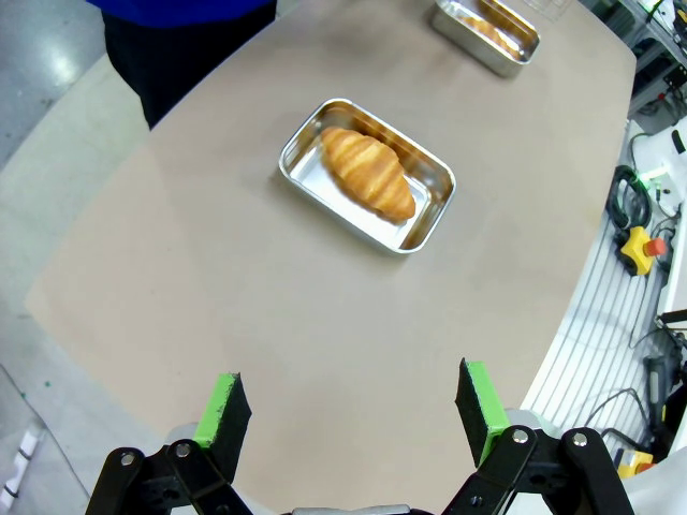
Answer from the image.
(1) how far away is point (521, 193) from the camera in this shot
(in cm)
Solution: Roughly 52.0cm from the viewpoint.
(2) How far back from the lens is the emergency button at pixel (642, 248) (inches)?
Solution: Somewhere near 25.9in.
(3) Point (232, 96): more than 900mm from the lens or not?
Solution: no
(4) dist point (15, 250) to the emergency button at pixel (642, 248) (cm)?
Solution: Roughly 203.2cm.
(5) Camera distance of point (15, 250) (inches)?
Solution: 46.7in from the camera.
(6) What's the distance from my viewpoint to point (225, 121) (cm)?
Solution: Somewhere near 46.3cm.
